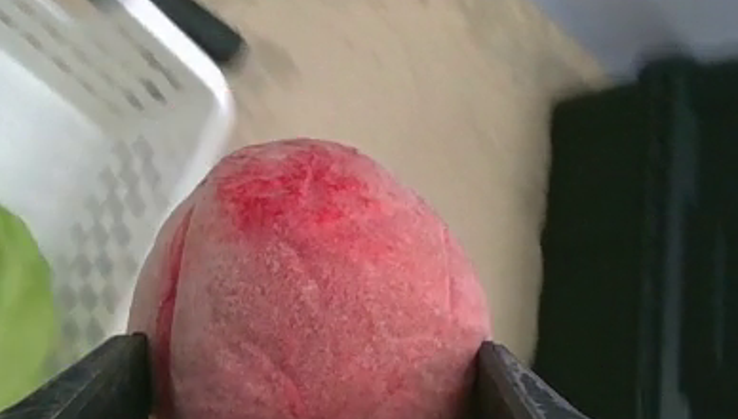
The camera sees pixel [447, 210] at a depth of 607mm.
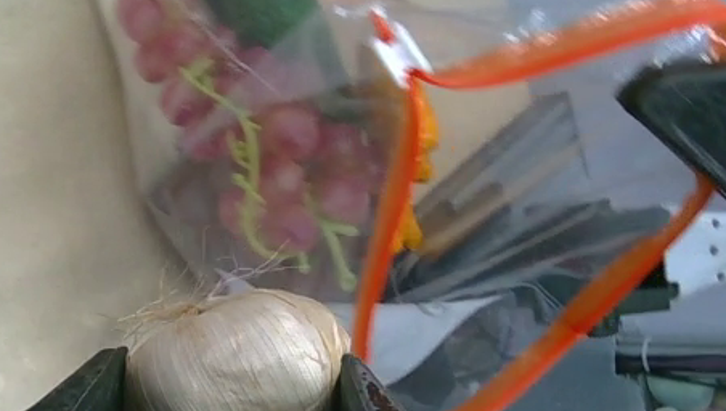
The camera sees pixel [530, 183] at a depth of 247mm.
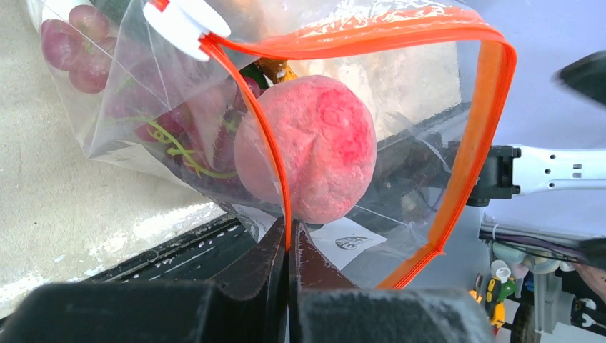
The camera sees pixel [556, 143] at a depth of 605mm.
